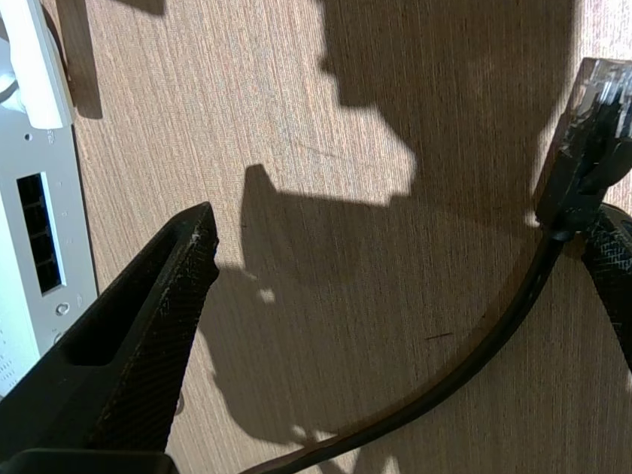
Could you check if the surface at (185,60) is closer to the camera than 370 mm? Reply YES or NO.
YES

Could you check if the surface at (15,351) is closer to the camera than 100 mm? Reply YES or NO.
NO

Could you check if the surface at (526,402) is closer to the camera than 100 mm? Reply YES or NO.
NO

